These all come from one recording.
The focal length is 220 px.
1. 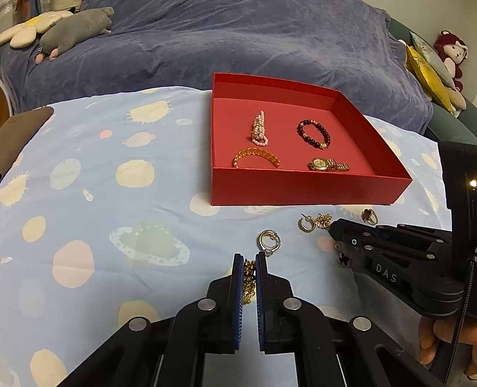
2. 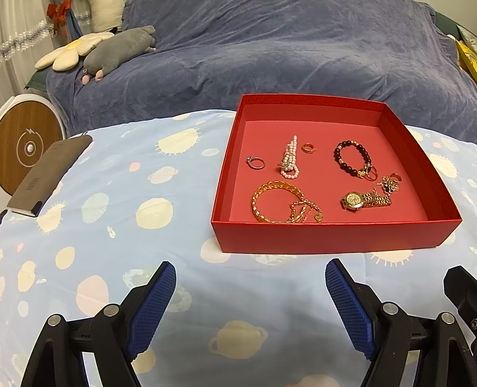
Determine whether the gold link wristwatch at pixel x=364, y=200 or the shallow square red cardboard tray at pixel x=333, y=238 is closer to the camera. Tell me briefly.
It's the shallow square red cardboard tray.
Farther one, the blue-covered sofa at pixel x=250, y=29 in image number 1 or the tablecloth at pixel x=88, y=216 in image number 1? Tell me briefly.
Farther: the blue-covered sofa
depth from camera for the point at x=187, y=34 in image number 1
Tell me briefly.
0.781m, roughly.
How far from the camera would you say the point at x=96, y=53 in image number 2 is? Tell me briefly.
Maybe 0.770m.
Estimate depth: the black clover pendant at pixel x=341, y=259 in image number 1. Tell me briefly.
Approximately 0.190m.
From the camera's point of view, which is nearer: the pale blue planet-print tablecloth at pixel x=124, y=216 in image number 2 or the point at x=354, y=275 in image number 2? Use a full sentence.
The point at x=354, y=275 in image number 2 is the nearer one.
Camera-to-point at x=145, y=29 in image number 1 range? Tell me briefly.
0.829m or so.
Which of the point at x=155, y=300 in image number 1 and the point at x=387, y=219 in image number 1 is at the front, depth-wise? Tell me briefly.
The point at x=155, y=300 in image number 1, I think.
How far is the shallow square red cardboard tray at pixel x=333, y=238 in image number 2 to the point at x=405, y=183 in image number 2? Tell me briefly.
~0.162m
